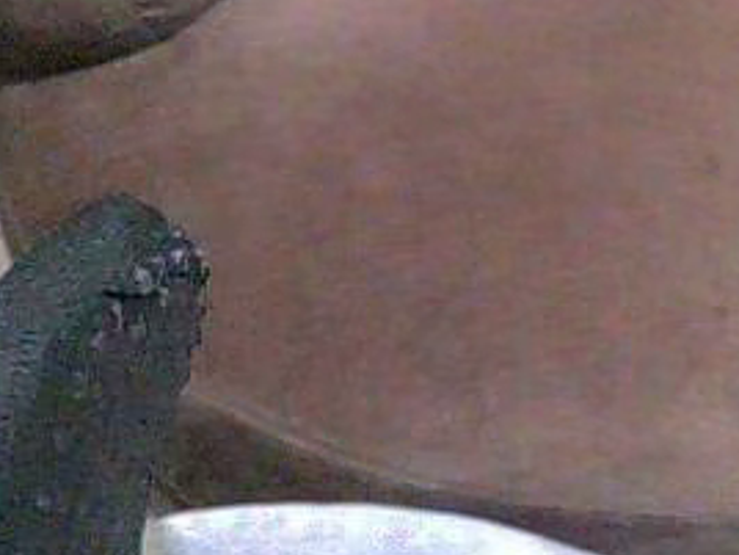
<question>does the camera sit more than 38cm from the sofa seat seen at (674, 117)</question>
<answer>Yes</answer>
<question>Next, the distance between the surface at (635, 106) and the surface at (439, 553). Answer in cm. Digits only.</question>
<answer>24.4</answer>
<question>What's the depth of the surface at (139, 255) in this frame in cm? Digits only.</question>
<answer>9.3</answer>
<question>What's the range from the camera to the surface at (522, 434) in cm? Digits only.</question>
<answer>48.5</answer>
<question>does the surface at (665, 462) sit further than 20cm away from the lens</question>
<answer>Yes</answer>
<question>Along the viewing direction, how far away is the surface at (539, 219) in cm? Digits only.</question>
<answer>52.3</answer>
<question>Next, the distance between the sofa seat seen at (674, 117) and the surface at (384, 445). Answer in cm. Digits only.</question>
<answer>22.0</answer>
